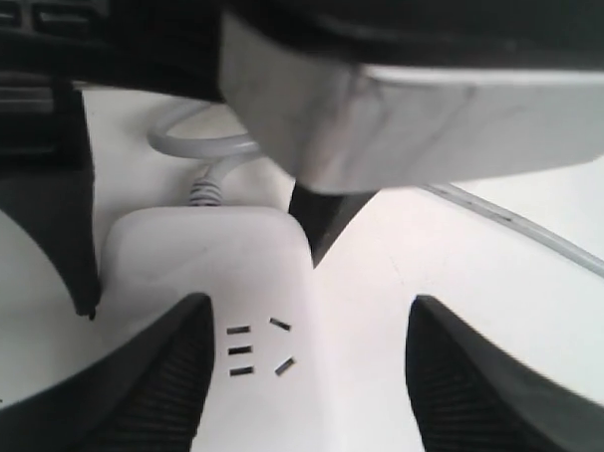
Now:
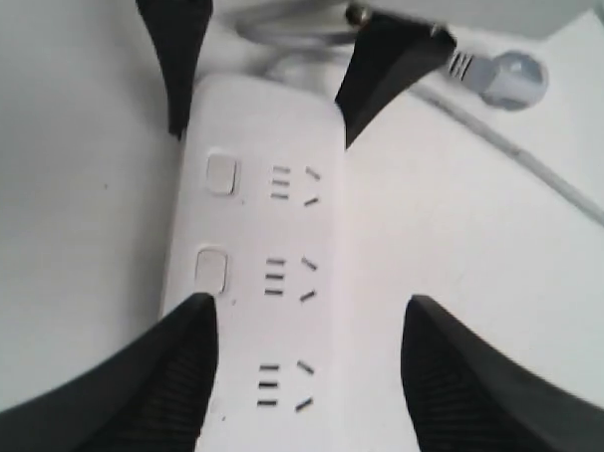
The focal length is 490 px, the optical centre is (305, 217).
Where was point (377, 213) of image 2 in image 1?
[366, 332]
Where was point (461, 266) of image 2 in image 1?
hidden
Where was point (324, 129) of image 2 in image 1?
[283, 253]
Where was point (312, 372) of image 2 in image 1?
out of view
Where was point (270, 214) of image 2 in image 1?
[233, 394]
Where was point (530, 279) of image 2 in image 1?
[559, 367]
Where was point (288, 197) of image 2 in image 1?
[254, 362]
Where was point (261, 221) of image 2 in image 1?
[223, 409]
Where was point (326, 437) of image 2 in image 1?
out of view
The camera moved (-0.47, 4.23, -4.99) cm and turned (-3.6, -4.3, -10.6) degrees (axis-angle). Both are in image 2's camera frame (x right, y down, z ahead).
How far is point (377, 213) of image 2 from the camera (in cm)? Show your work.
In image 1: (366, 332)
Lens distortion: small
With the camera's turn undone = (366, 332) rotated by (3.6, 4.3, 10.6) degrees = (383, 314)
Shift in y = 314 - 213 = 101 px
Pixels from centre = 314 - 217 = 97 px
Depth = (focal length × move down - pixels from centre × move ahead) / shift = (490 × 4.23 - 97 × (-4.99)) / 101 = (2072.7 - (-484.03)) / 101 = 2556.73 / 101 = 25.3 cm
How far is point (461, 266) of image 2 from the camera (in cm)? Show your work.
In image 1: hidden, so can't triangulate
Depth ≈ 25.9 cm
